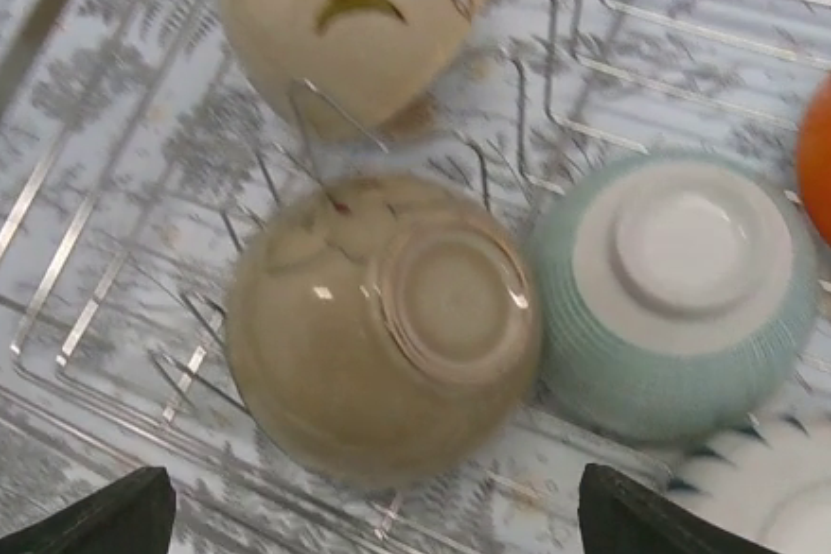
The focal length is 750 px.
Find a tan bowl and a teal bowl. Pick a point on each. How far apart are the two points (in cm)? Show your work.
Tan bowl: at (383, 314), depth: about 20.7 cm
Teal bowl: at (672, 261), depth: about 23.6 cm
Difference in the image plane: about 9.4 cm
Depth difference = 23.6 - 20.7 = 2.9 cm
Total distance = sqrt(difference in the image plane^2 + depth difference^2) = sqrt(9.4^2 + 2.9^2) = 9.8 cm
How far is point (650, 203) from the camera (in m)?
0.242
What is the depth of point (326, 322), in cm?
21.3
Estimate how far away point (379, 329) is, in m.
0.207
